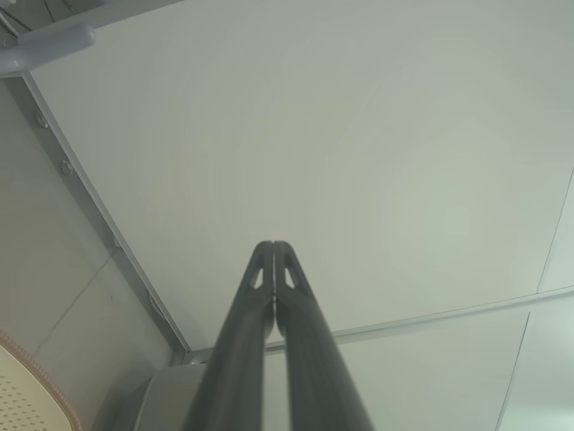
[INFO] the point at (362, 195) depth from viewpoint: 73.2 cm.
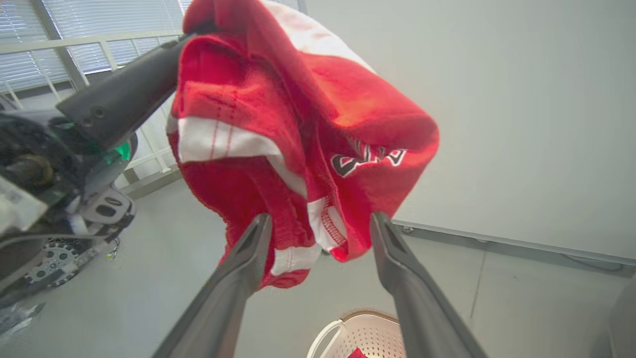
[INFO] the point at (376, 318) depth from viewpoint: 50.9 cm.
